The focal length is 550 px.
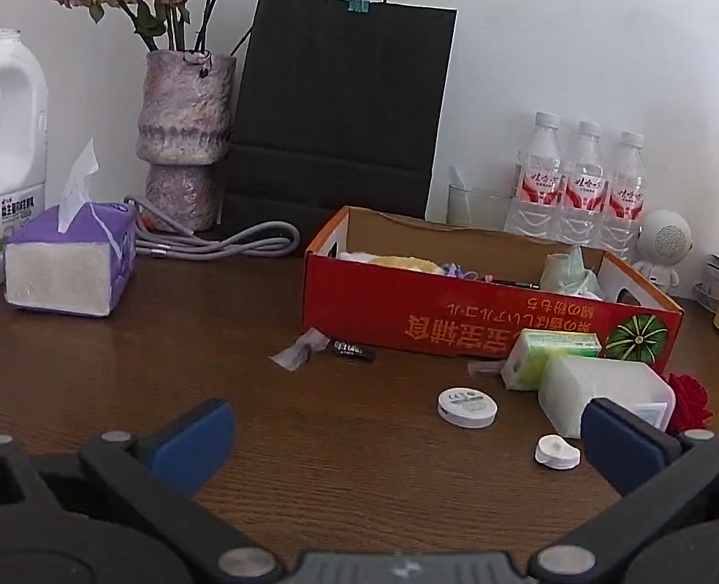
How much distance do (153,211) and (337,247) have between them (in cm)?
24.1

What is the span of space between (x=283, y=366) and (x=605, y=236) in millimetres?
504

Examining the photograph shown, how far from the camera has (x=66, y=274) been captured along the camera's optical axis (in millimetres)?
404

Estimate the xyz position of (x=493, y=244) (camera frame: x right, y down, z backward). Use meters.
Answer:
(0.159, -0.057, -0.634)

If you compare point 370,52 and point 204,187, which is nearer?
point 370,52

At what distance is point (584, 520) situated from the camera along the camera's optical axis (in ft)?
0.867

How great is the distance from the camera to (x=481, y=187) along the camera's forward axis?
0.741m

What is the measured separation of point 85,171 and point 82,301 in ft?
0.346

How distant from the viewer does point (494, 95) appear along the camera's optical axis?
700 millimetres

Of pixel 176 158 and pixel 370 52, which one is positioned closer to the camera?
pixel 370 52

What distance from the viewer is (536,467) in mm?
310

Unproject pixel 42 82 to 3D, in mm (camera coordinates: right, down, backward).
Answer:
(-321, -202, -450)

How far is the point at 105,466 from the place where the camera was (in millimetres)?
84

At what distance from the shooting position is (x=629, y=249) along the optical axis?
69.8 centimetres

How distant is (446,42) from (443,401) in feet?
1.405

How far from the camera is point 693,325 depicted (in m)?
0.619

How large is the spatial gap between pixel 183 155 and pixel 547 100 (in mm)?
495

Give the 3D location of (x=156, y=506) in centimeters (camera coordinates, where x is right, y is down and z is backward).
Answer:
(-3.1, 3.2, -7.3)

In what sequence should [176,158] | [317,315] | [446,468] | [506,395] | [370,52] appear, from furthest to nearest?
1. [176,158]
2. [370,52]
3. [317,315]
4. [506,395]
5. [446,468]

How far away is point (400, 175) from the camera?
0.638m

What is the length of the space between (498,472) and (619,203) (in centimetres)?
50.7

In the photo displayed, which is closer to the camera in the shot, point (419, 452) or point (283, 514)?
point (283, 514)

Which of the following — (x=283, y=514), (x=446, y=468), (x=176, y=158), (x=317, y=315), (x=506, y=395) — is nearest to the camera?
(x=283, y=514)
